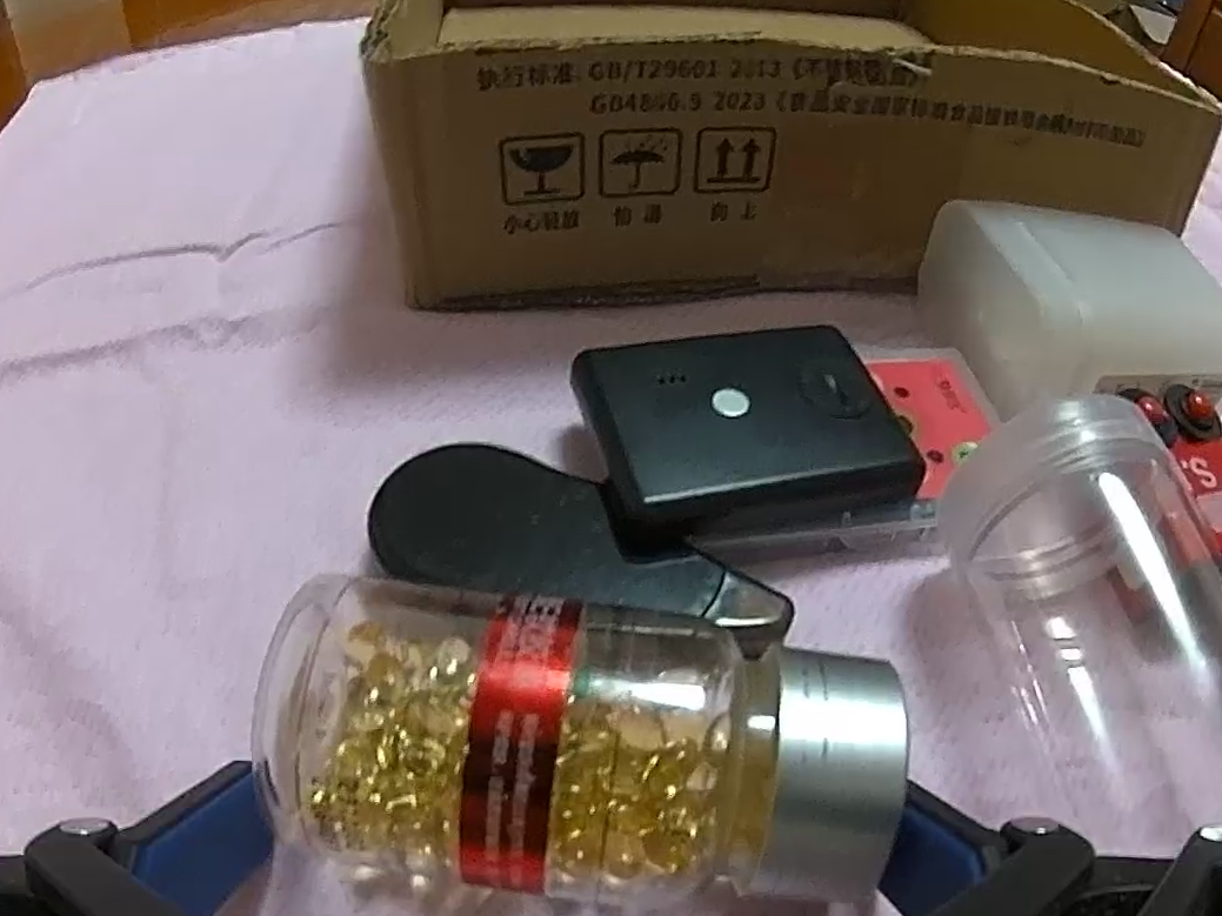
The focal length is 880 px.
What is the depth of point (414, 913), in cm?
13.9
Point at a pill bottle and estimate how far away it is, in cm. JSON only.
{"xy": [548, 747], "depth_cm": 11.3}
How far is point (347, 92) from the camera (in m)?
0.326
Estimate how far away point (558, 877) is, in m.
0.116
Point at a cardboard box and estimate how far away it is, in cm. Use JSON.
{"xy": [620, 94], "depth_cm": 18.3}
